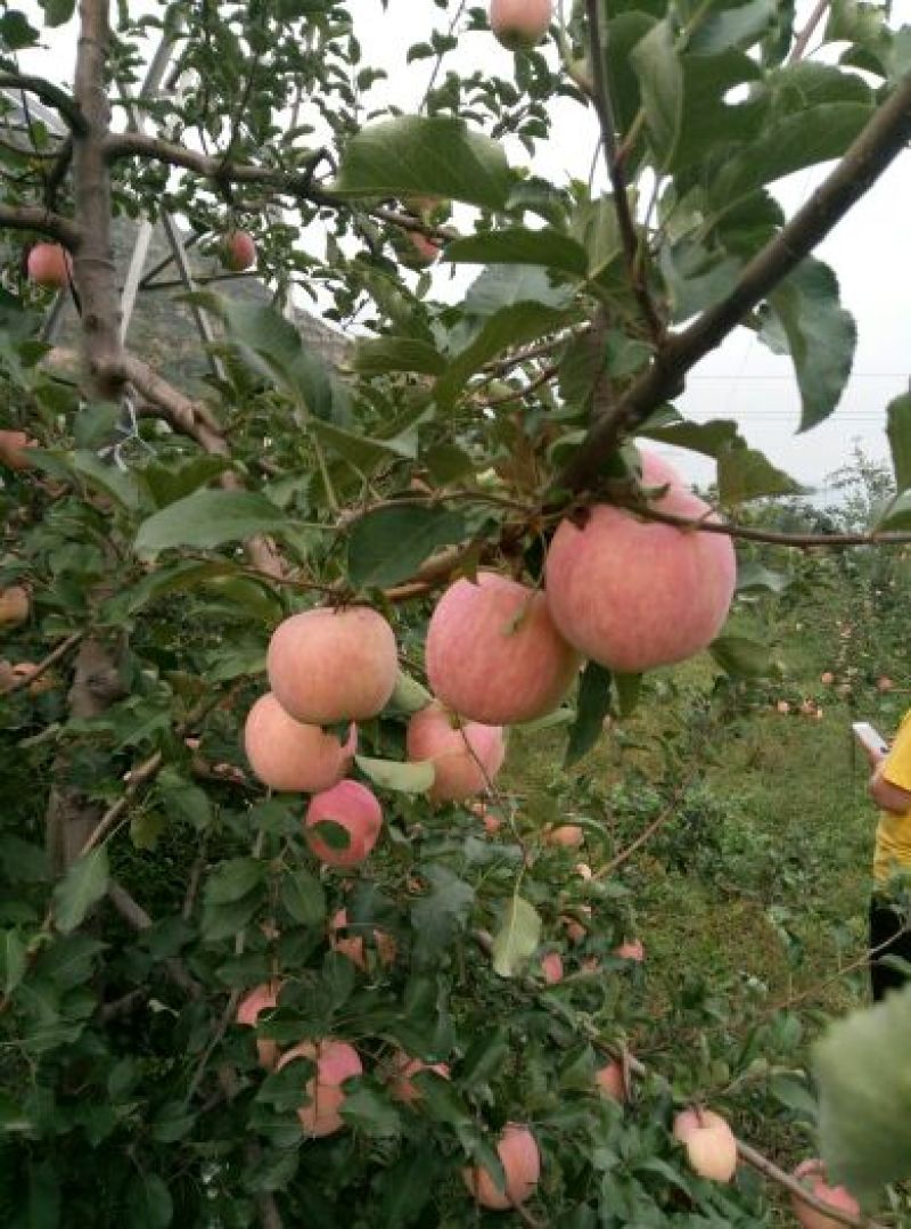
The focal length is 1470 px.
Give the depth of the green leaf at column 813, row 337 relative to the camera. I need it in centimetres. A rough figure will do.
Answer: 65
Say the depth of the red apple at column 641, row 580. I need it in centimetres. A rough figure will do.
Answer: 74
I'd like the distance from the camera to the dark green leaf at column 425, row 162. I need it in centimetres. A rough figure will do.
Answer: 64
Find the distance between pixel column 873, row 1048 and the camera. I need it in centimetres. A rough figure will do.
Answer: 34
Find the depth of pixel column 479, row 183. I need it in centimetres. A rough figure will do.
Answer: 66
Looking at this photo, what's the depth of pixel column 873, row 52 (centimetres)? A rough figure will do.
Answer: 72
